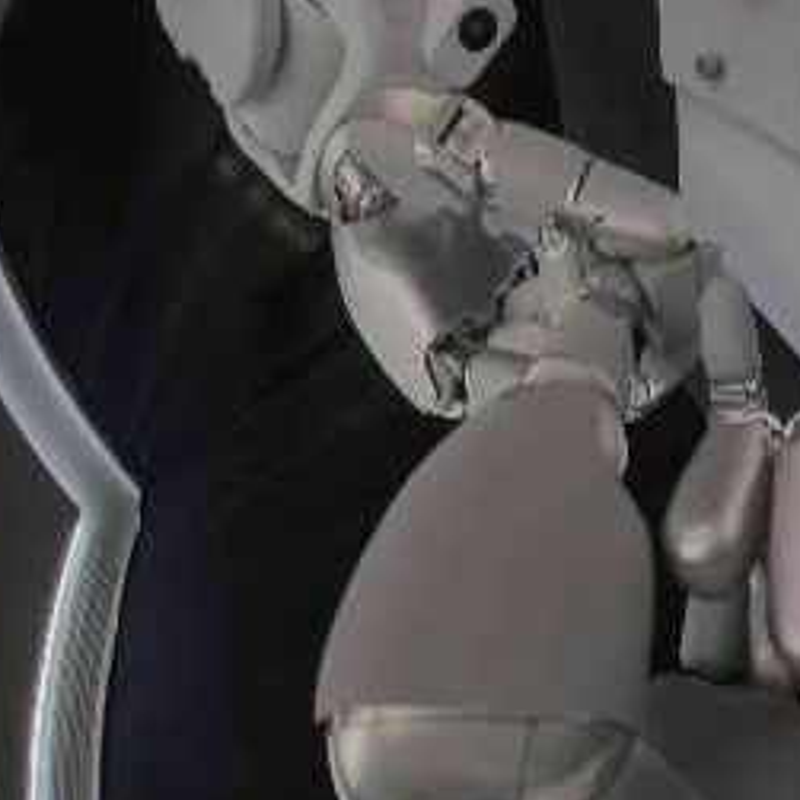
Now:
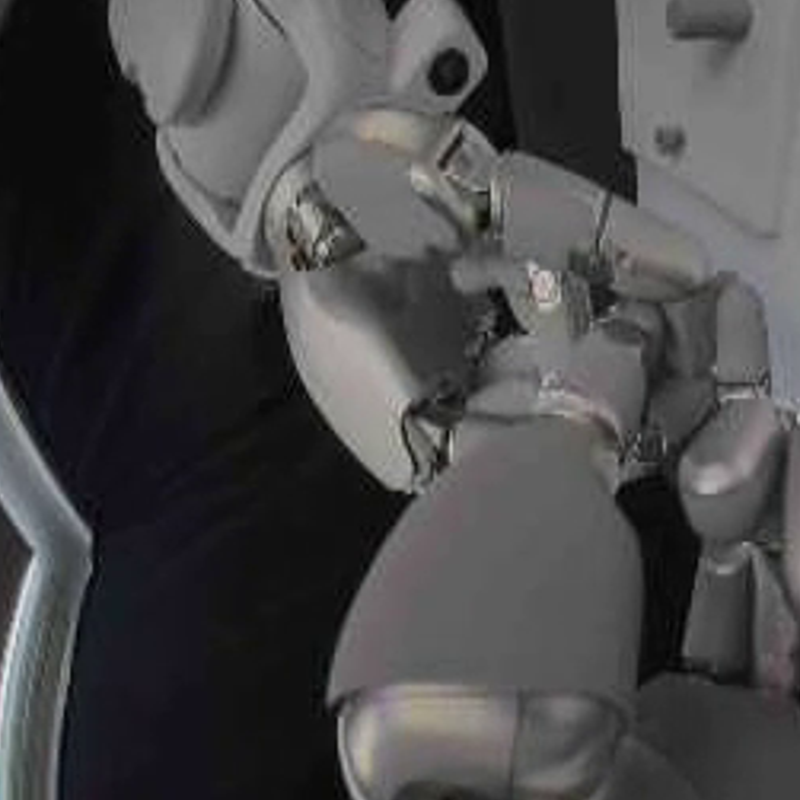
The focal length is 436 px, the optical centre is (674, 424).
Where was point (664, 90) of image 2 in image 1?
[704, 18]
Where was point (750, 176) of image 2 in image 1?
[791, 99]
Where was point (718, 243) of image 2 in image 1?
[760, 168]
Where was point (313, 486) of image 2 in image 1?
[358, 429]
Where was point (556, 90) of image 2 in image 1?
[594, 27]
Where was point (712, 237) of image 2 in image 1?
[753, 162]
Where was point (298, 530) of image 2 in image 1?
[343, 473]
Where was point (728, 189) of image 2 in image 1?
[769, 113]
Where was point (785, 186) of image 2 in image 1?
out of view
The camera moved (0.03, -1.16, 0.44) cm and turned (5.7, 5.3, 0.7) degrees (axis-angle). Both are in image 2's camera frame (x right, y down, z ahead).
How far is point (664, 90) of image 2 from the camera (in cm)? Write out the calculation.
Same point in image 1: (704, 18)
Lens distortion: too large to triangulate
Depth ~ 22.8 cm
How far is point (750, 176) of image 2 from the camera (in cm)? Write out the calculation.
Same point in image 1: (791, 99)
Lens distortion: too large to triangulate
Depth ~ 20.0 cm
